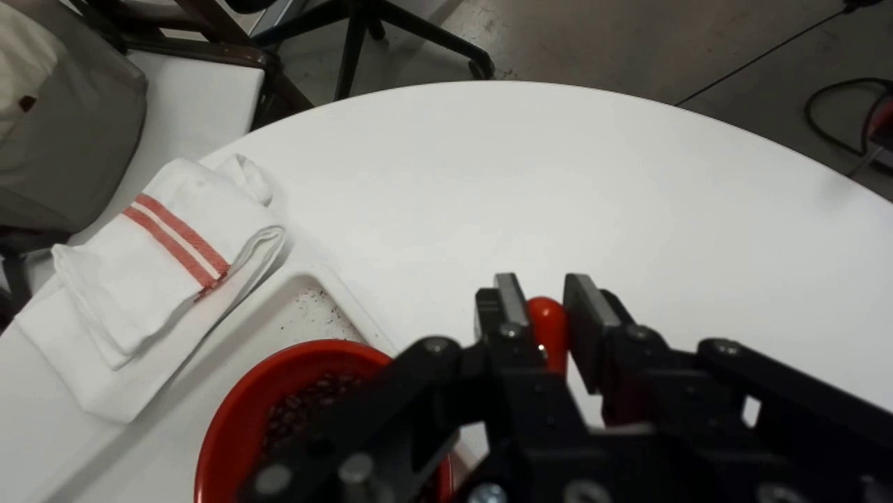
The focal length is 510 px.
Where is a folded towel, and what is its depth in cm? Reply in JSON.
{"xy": [160, 258], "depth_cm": 39.1}
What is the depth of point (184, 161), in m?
0.444
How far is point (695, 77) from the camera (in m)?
1.244
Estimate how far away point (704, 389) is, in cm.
10.1
